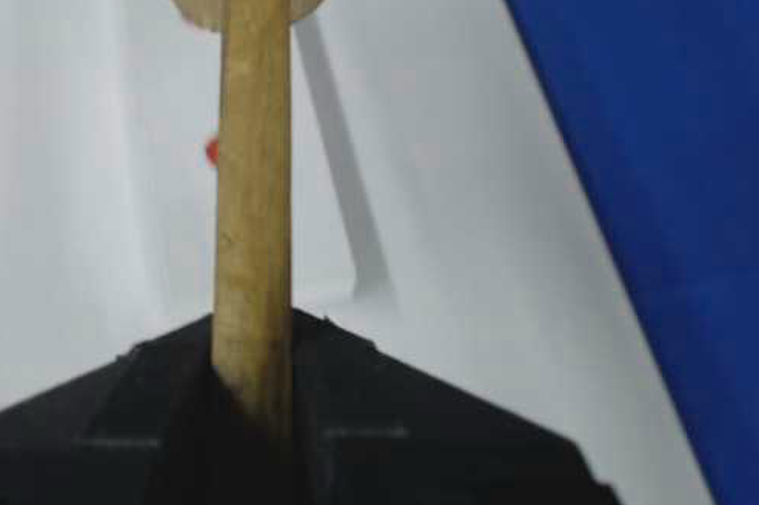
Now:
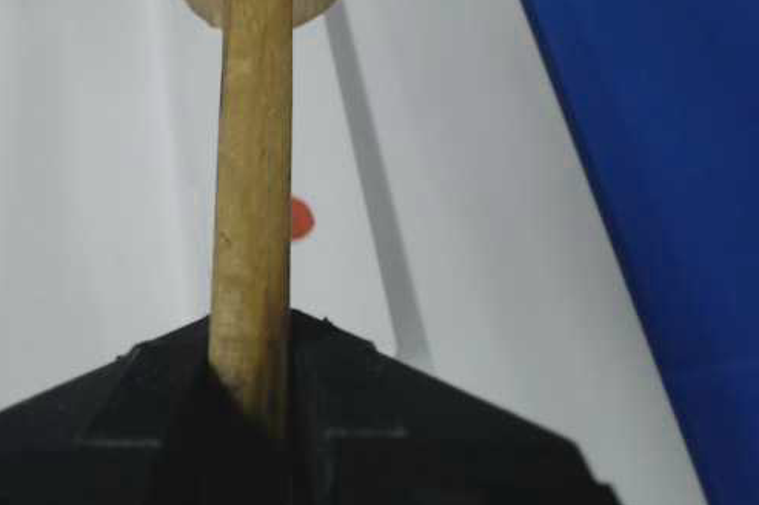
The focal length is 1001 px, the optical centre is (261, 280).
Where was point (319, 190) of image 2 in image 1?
hidden
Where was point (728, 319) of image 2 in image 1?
[697, 246]
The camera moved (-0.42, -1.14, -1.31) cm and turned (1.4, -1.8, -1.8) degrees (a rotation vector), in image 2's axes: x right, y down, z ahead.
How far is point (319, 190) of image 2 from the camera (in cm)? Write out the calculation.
In image 1: hidden, so can't triangulate
Estimated depth ≈ 33.9 cm
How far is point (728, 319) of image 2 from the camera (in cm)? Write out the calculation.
In image 1: (697, 246)
Lens distortion: small
Without the rotation = (697, 246) rotated by (-1.4, 1.8, 1.8) degrees = (735, 285)
Disparity in y = 285 − 319 = -34 px
Pixels from centre = 285 − 280 = 5 px
Depth = (focal length × move down − pixels from centre × move ahead) / disparity = (1001 × (-1.14) − 5 × (-1.31)) / (-34) = (-1141.14 − (-6.55)) / (-34) = -1134.59 / (-34) = 33.4 cm
